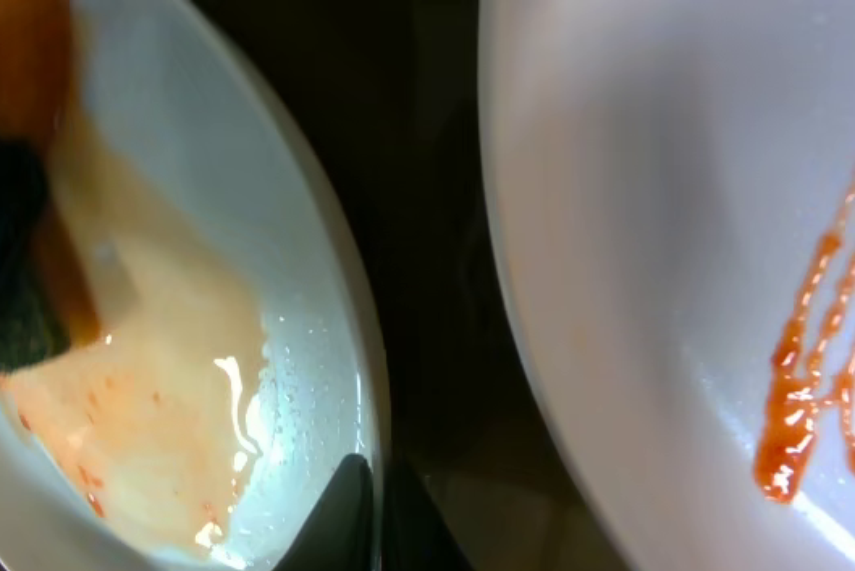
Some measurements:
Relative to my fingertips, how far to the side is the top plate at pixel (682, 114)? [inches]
1.4 in to the right
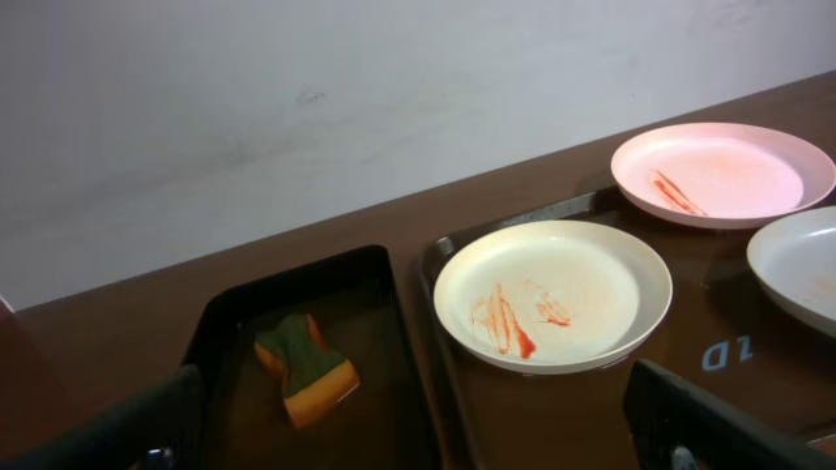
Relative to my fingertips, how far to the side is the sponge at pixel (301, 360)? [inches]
3.6 in to the left
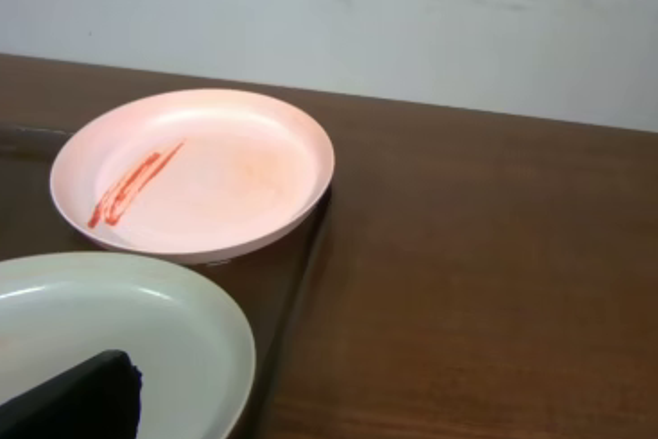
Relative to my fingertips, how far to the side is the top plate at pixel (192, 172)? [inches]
6.7 in to the left
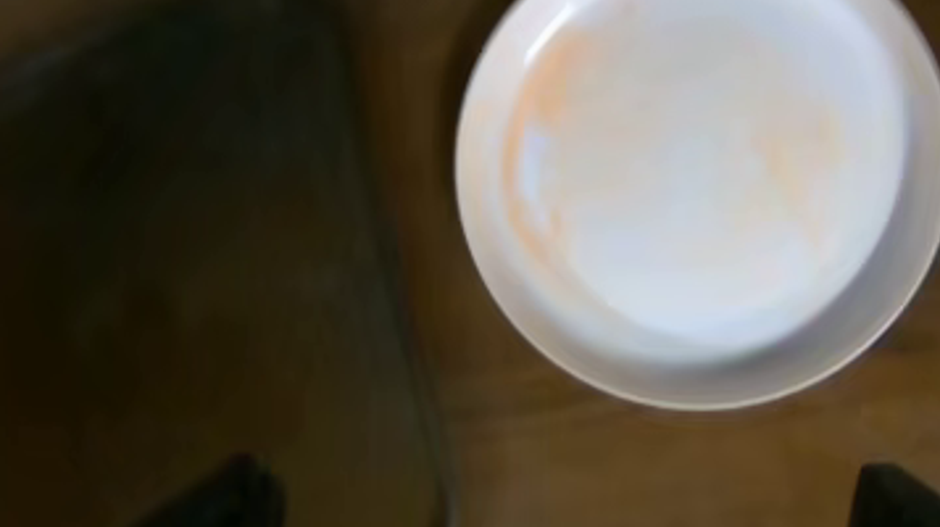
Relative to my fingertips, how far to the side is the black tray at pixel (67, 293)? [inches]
10.1 in to the left
